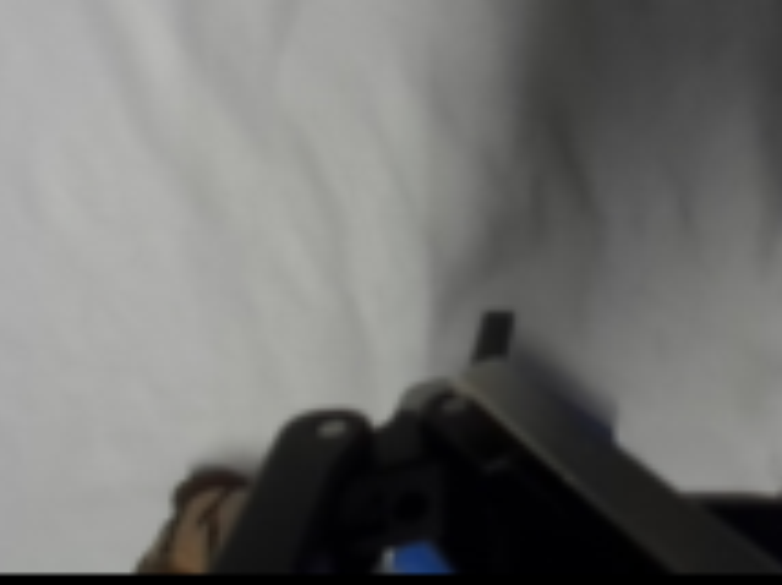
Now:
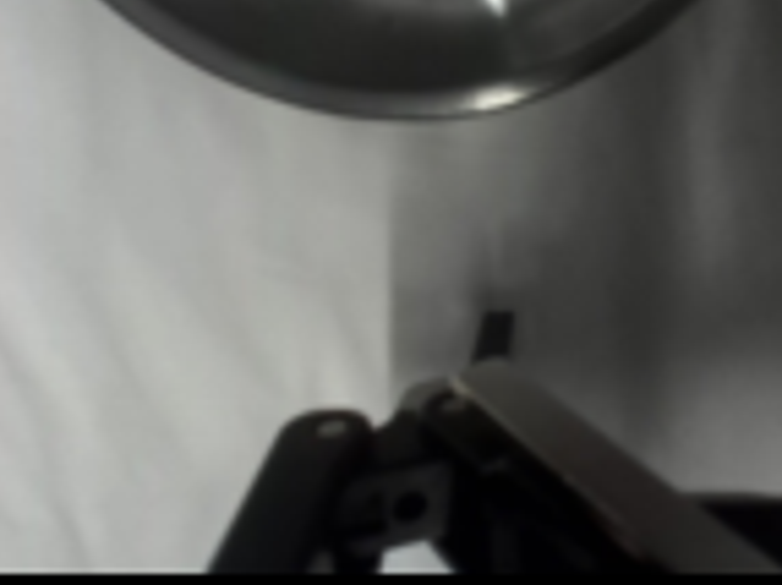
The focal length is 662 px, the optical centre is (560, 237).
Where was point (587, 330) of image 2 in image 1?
[737, 149]
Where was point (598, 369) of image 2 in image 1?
[743, 178]
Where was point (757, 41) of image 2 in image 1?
out of view
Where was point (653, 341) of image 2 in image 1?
out of view
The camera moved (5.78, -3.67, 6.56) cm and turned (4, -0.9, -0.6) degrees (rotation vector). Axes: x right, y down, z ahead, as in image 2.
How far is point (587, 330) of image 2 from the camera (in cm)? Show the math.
Match in image 1: (737, 149)
Lens distortion: small
Without the rotation = (737, 149) rotated by (-4, 0.9, 0.6) degrees = (748, 197)
Parallax in x = 748 - 587 = 161 px
Pixels from centre = 748 - 560 = 188 px
Depth = (focal length × move right - pixels from centre × move ahead) / parallax = (662 × 5.78 - 188 × 6.56) / 161 = (3826.36 - 1233.28) / 161 = 2593.08 / 161 = 16.1 cm
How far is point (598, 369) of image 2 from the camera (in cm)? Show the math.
Match in image 1: (743, 178)
Lens distortion: small
Without the rotation = (743, 178) rotated by (-4, 0.9, 0.6) degrees = (754, 226)
Parallax in x = 754 - 598 = 156 px
Pixels from centre = 754 - 560 = 194 px
Depth = (focal length × move right - pixels from centre × move ahead) / parallax = (662 × 5.78 - 194 × 6.56) / 156 = (3826.36 - 1272.64) / 156 = 2553.72 / 156 = 16.4 cm
